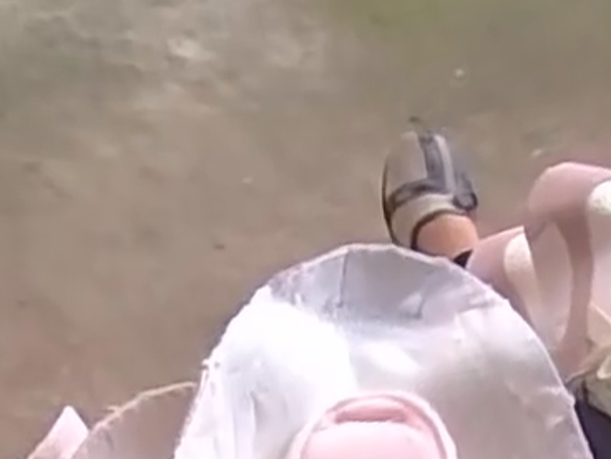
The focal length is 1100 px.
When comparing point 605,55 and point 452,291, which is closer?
point 452,291

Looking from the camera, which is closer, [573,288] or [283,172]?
[573,288]

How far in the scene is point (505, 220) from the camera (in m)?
1.22

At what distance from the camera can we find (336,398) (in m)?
0.44

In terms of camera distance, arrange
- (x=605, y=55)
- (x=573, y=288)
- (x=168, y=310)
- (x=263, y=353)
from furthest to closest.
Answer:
(x=605, y=55), (x=168, y=310), (x=573, y=288), (x=263, y=353)

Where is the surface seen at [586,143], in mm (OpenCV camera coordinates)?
(342, -104, 1313)

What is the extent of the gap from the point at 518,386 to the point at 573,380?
106 millimetres

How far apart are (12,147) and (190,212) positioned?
240 mm

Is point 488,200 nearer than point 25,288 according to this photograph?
No

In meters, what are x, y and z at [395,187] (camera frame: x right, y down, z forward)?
(0.084, -0.040, 1.024)

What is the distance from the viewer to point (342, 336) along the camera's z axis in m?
0.47

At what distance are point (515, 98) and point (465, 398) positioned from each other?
100.9cm

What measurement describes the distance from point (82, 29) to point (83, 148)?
30.4cm

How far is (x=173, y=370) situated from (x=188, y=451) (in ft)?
2.04

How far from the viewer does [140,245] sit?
1164 mm

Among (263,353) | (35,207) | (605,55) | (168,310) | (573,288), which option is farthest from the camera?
(605,55)

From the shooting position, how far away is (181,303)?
1096mm

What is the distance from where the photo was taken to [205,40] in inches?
59.91

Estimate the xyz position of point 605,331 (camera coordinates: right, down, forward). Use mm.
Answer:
(148, 51, 531)

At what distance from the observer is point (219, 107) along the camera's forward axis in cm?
139.8

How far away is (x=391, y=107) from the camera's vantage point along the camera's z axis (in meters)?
1.44

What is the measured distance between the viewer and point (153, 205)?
122.7cm

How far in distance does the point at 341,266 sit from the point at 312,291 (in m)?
0.02
